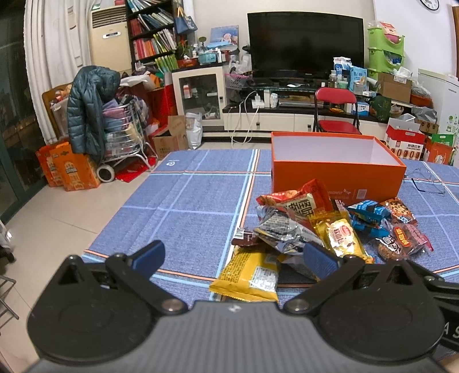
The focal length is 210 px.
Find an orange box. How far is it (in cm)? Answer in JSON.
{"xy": [335, 175], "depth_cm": 36.9}
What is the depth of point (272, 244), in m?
0.242
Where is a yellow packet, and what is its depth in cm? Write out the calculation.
Pixel: (249, 275)
Edge pixels: (219, 274), (278, 275)
Apparent span = √((278 - 219)² + (275 - 274)²) = 59 px
Real span ≈ 7.7 cm
Depth = focal length × real span / apparent span = 210 × 7.7 / 59 = 27.4 cm
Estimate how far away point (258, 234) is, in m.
0.240
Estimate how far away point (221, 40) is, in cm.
180.5
